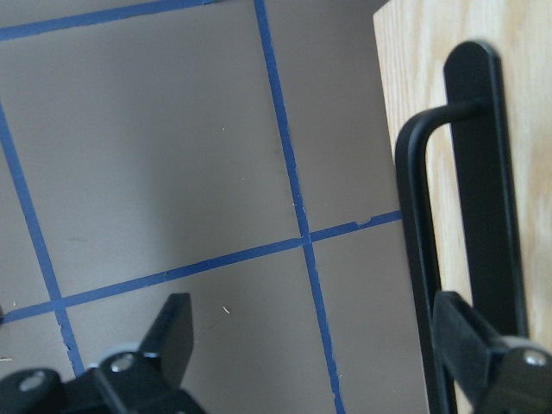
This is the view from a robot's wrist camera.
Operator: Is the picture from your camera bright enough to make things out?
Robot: Yes, the lighting is soft but bright enough to see the scene clearly.
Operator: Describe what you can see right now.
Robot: I'm looking at a grey surface marked with a grid of blue lines. On the right is a pale wooden panel with a long black handle mounted on a black plate. Black parts of my gripper with metal screws show at the bottom corners.
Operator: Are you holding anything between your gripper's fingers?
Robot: No, nothing is between them.
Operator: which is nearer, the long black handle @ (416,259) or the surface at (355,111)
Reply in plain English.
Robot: The long black handle @ (416,259), it seems.
